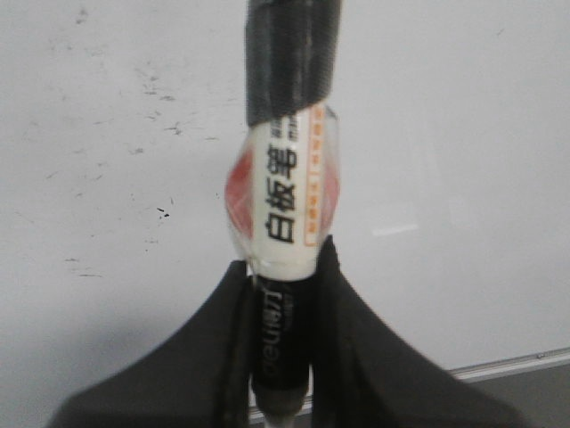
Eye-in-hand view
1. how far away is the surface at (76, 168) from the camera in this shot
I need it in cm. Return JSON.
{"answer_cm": 23}
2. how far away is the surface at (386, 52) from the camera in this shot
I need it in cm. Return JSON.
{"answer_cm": 23}
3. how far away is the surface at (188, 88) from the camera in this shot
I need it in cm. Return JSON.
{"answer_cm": 22}
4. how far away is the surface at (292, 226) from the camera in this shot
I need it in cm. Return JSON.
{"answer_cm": 9}
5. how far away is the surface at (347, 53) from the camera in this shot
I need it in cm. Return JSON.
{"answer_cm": 23}
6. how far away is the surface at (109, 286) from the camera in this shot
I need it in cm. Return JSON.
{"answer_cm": 27}
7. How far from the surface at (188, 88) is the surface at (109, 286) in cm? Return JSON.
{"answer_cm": 13}
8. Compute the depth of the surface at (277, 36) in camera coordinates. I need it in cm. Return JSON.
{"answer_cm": 8}
